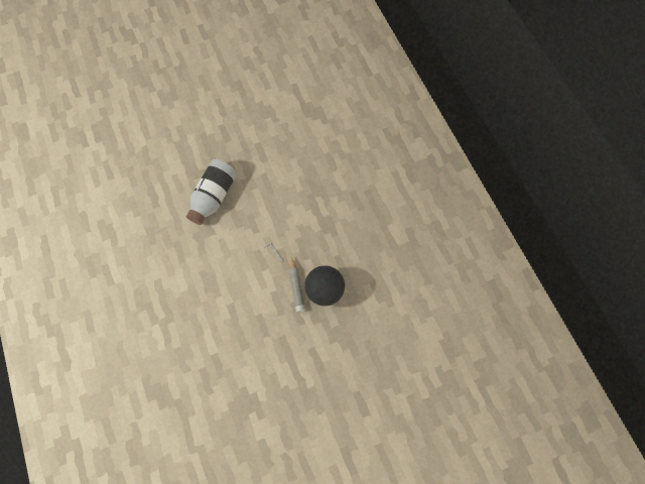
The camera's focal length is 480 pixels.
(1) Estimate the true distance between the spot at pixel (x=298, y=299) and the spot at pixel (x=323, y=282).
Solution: 6.7 cm
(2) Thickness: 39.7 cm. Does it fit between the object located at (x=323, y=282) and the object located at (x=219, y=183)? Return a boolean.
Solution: false
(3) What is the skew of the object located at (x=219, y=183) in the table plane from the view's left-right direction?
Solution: 66°
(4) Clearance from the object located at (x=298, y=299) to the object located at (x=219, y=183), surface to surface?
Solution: 15.6 cm
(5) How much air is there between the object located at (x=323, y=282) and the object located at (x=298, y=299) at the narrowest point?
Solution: 1.2 cm
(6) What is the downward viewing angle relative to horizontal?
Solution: 71°
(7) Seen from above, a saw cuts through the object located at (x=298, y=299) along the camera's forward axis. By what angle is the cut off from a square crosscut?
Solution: 79°
